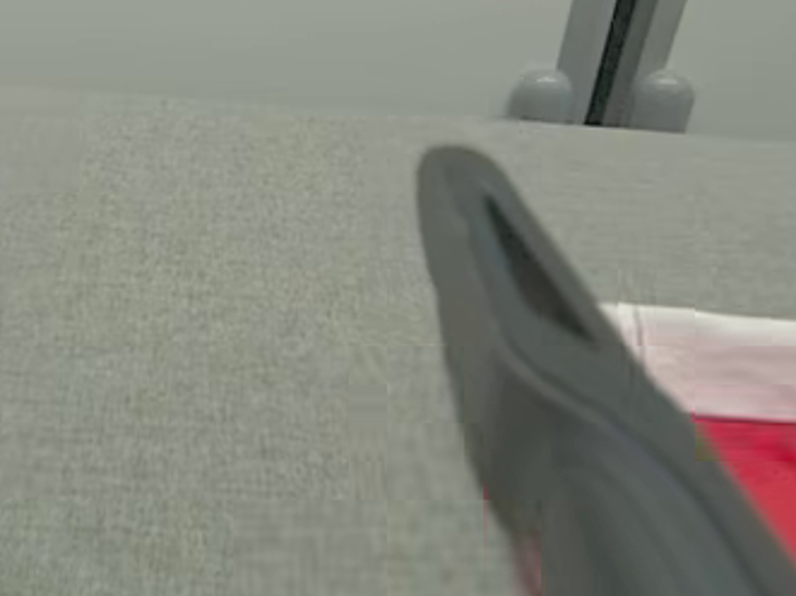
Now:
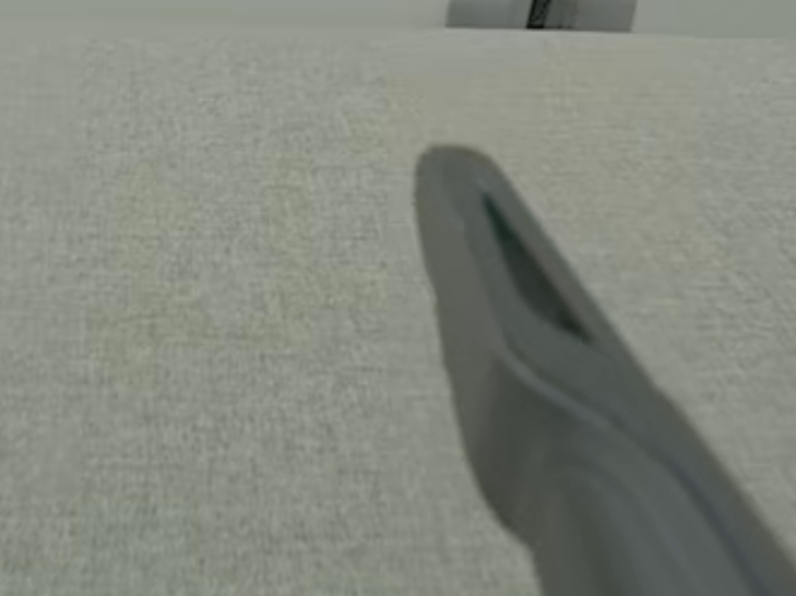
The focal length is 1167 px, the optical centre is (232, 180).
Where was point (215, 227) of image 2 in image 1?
[319, 292]
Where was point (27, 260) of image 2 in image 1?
[156, 313]
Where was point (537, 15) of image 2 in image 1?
[595, 110]
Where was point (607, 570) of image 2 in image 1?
on the gripper
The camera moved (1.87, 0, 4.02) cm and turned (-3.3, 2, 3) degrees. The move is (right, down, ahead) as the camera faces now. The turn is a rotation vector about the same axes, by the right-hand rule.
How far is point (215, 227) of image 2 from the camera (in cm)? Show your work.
Same point in image 1: (319, 292)
Lens distortion: small
Corrected for the turn = (319, 292) rotated by (3.3, -2, -3) degrees = (282, 221)
Shift in x = 282 - 215 = 67 px
Pixels from centre = 282 - 232 = 50 px
Depth = (focal length · move right - pixels from centre · move ahead) / shift = (1167 · 1.87 - 50 · 4.02) / 67 = (2182.29 - 201) / 67 = 1981.29 / 67 = 29.6 cm
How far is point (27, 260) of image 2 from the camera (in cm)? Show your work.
Same point in image 1: (156, 313)
Lens distortion: small
Corrected for the turn = (156, 313) rotated by (3.3, -2, -3) degrees = (121, 250)
Shift in x = 121 - 27 = 94 px
Pixels from centre = 121 - 232 = -111 px
Depth = (focal length · move right - pixels from centre · move ahead) / shift = (1167 · 1.87 - (-111) · 4.02) / 94 = (2182.29 - (-446.22)) / 94 = 2628.51 / 94 = 28.0 cm
